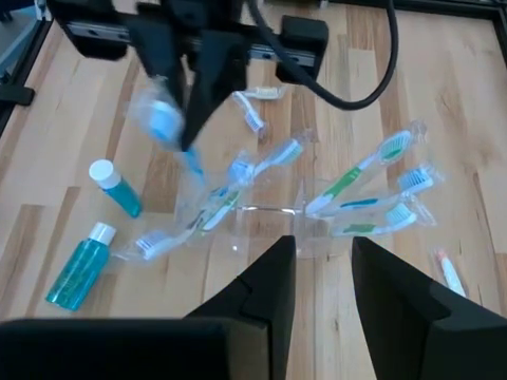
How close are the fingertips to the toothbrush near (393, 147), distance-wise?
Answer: It measures 0.181m.
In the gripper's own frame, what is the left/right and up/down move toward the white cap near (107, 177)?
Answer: The gripper should go 0.185m left and 0.046m down.
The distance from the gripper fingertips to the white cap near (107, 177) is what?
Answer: 0.283m.
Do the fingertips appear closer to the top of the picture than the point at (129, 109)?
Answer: No.
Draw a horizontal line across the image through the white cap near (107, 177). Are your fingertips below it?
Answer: Yes.
